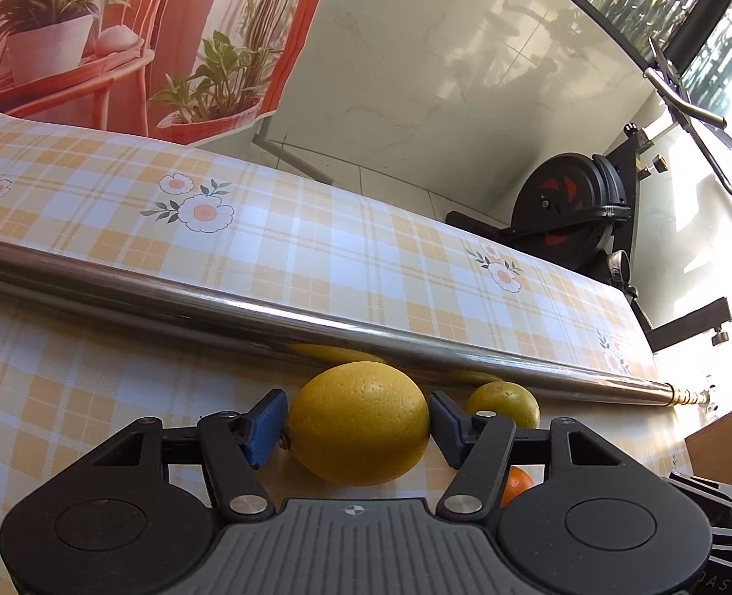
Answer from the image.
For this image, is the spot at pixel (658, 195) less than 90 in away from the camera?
yes
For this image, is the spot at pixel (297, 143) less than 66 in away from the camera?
yes
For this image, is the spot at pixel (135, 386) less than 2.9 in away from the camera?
no
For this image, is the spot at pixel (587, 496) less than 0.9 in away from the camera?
no
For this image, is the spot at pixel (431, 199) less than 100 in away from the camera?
yes
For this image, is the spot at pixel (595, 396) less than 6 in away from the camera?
no
